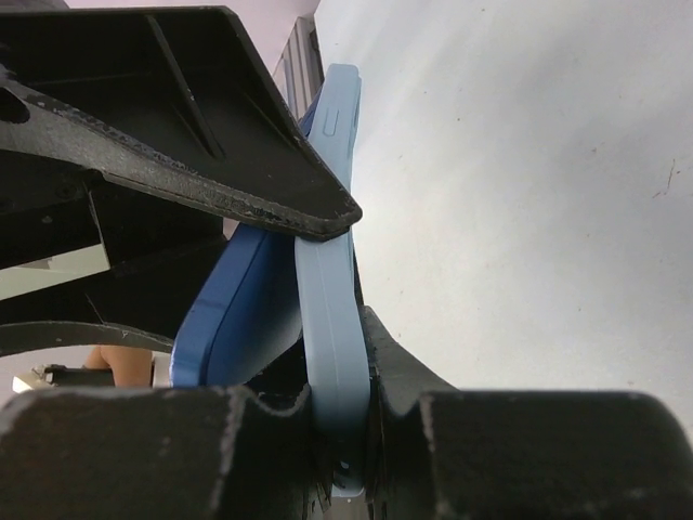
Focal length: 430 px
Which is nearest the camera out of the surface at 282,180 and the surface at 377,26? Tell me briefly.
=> Going with the surface at 282,180.
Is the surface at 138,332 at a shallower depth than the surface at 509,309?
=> Yes.
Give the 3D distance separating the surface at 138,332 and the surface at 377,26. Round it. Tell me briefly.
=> Estimated: 41 centimeters.
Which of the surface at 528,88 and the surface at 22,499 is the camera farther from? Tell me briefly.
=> The surface at 528,88, it's more distant.
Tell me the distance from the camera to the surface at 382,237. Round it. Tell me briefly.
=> 38 centimeters.
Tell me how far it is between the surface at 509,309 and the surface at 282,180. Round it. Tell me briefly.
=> They're about 19 centimeters apart.
